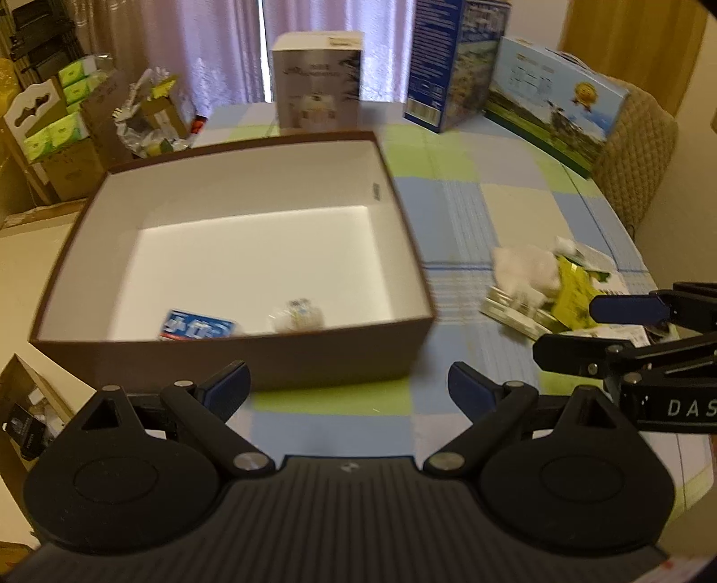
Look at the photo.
**How far back from the lens is the spot at column 270, row 211?
a) 285 millimetres
b) 411 millimetres**
b

**If you measured straight from the spot at column 533, row 132 to the spot at column 511, row 132 with a ruler, what would you get?
a) 53 millimetres
b) 91 millimetres**
a

**Please estimate how far the spot at column 577, row 95 lies from the spot at column 412, row 303.
a) 1020 millimetres
b) 531 millimetres**
b

**So which is further, the spot at column 412, row 303 or the spot at column 225, row 67?
a) the spot at column 225, row 67
b) the spot at column 412, row 303**
a

**How far do you reckon the spot at column 225, row 67 is from the spot at column 209, row 140?
a) 1866 millimetres
b) 1027 millimetres**
b

**So how far away from us is the spot at column 209, row 140 in this picture?
a) 790 millimetres
b) 356 millimetres
c) 1178 millimetres
d) 530 millimetres**
d

**Let me know the depth of the spot at column 533, row 132.
a) 550 millimetres
b) 1057 millimetres**
a

**Could you estimate how far the spot at column 511, row 132 is from the camera?
a) 588 millimetres
b) 281 millimetres
c) 135 millimetres
d) 1229 millimetres**
a

